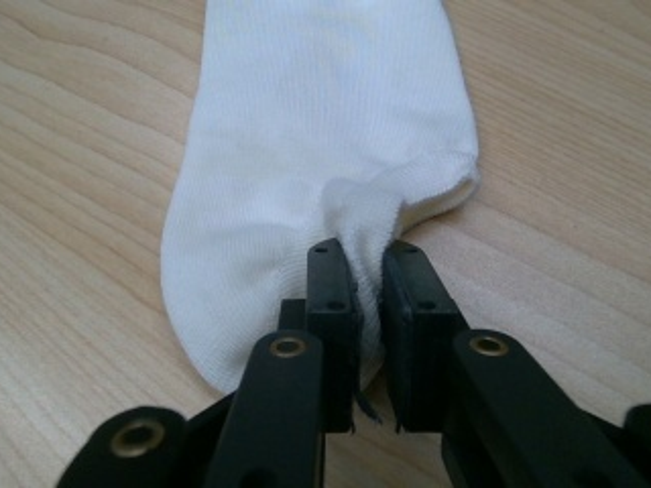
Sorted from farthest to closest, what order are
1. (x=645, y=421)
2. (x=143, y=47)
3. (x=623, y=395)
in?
(x=143, y=47)
(x=623, y=395)
(x=645, y=421)

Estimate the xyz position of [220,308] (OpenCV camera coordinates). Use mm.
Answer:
(-23, 14, 96)

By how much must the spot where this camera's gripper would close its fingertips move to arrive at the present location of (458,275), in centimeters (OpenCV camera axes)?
(2.7, 0.2, 0.7)

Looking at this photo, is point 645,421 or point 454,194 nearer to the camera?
point 645,421

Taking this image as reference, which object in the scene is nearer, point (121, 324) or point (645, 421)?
point (645, 421)

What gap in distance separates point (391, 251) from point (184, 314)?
0.048 meters

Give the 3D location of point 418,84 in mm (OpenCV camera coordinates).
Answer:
(28, -48, 133)

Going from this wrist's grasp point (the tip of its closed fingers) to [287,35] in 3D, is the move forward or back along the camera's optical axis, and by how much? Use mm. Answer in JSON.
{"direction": "forward", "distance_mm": 38}

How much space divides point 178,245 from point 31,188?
2.55 inches

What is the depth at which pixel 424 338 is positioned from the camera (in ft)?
0.234

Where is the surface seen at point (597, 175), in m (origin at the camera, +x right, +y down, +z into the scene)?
(0.081, -0.020, 0.130)

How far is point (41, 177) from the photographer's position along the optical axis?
13.7cm

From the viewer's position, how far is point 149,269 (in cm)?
11.8

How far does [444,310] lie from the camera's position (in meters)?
0.071

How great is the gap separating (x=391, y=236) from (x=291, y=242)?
23mm

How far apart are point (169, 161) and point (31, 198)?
4.3 cm

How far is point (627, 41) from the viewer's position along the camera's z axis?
0.499 feet

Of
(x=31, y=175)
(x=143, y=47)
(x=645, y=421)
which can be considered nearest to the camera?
(x=645, y=421)

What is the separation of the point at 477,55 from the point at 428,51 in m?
0.024

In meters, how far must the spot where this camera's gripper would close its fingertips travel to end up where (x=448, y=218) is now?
0.026

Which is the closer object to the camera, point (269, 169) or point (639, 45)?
point (269, 169)

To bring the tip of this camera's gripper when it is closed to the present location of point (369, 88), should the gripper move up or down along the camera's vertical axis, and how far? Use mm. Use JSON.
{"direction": "up", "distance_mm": 53}

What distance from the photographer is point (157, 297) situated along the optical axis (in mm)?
112

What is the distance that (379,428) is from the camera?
103mm

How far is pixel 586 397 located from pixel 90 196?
146 millimetres

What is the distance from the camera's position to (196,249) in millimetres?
104

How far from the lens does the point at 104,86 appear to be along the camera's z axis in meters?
0.153
